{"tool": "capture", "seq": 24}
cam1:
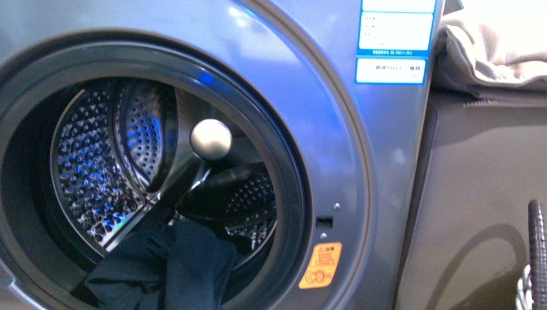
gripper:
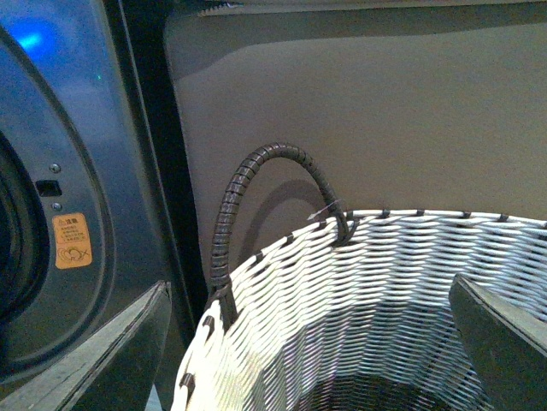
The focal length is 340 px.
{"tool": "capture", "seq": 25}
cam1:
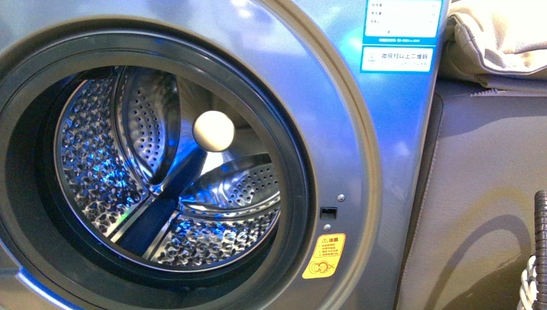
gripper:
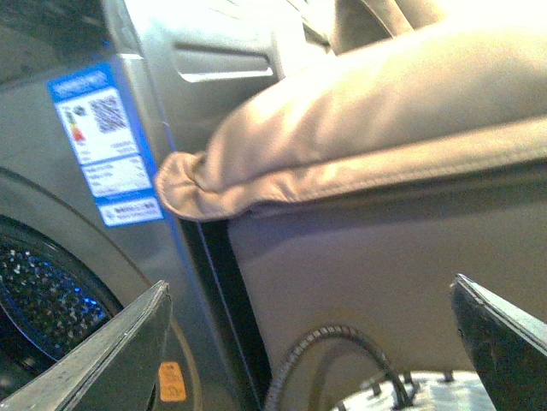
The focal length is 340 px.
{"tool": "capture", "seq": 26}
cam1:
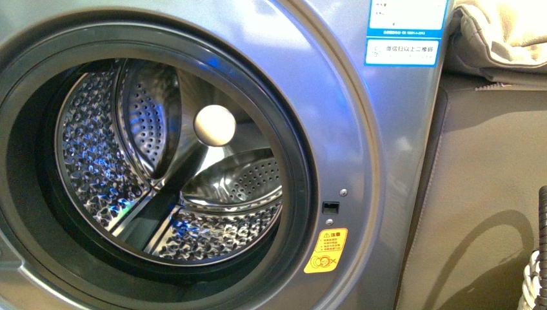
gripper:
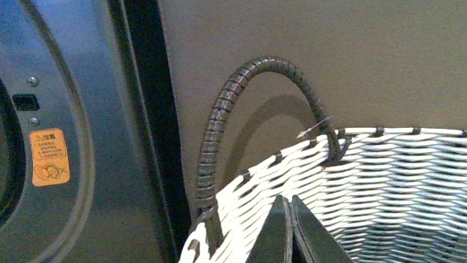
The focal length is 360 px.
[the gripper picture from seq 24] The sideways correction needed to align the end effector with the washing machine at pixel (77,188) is 7.0 in left.
